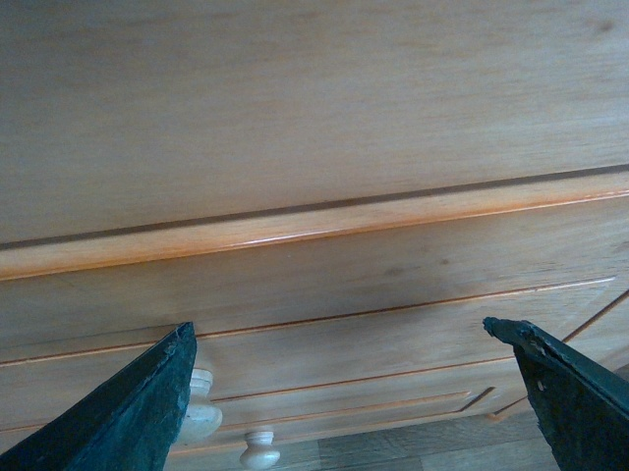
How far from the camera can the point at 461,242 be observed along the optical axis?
3.17 inches

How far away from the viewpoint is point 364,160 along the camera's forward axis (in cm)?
6.6

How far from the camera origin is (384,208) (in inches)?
2.87

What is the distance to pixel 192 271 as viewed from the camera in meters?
0.08

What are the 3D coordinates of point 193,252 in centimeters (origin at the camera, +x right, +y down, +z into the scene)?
(-2.3, 0.2, 7.4)

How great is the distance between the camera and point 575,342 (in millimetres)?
155

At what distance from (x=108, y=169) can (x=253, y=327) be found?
58 millimetres

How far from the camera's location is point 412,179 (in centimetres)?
7.0

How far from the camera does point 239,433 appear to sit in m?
0.25

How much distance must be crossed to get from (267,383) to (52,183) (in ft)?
0.36

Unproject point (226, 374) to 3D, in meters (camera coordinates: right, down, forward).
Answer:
(-0.030, 0.046, 0.134)

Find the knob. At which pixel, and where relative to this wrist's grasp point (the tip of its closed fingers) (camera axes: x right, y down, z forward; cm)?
(201, 413), offset (-4.1, 2.9, 1.5)

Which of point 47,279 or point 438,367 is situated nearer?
point 47,279

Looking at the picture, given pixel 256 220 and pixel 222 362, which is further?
pixel 222 362

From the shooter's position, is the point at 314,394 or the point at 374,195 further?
the point at 314,394

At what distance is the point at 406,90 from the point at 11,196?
0.07 metres

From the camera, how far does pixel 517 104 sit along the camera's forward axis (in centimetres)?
6.1

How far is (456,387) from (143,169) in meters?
0.19
